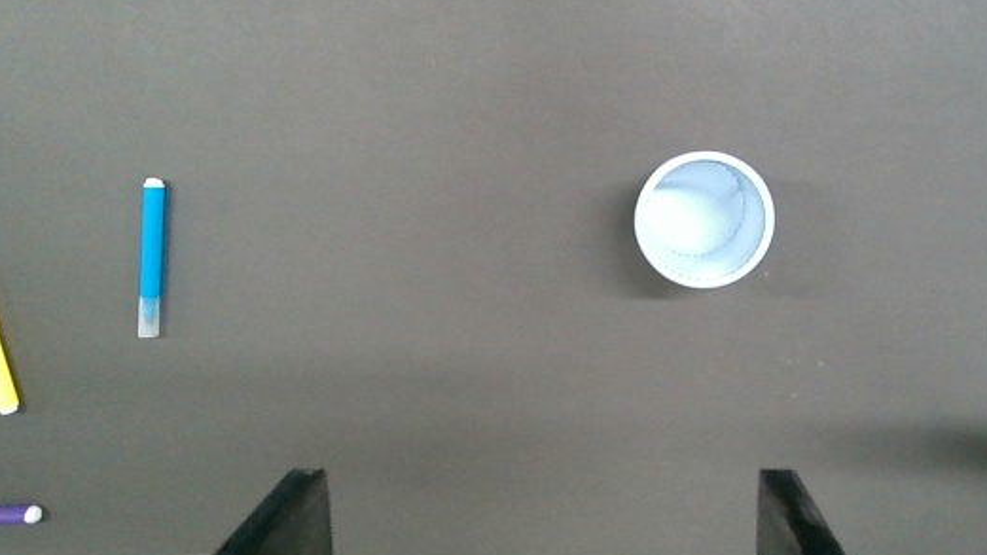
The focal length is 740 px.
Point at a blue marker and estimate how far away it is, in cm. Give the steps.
Position in the image: (152, 188)
Endpoints: (149, 336), (155, 179)
Apparent size = √((155 − 149)² + (336 − 179)²) = 157 px
True size ≈ 13.4 cm
Depth = focal length × true size ÷ apparent size = 740 × 13.4 ÷ 157 = 63.2 cm
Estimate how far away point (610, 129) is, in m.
0.570
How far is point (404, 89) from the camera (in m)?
0.575
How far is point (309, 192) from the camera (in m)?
0.591
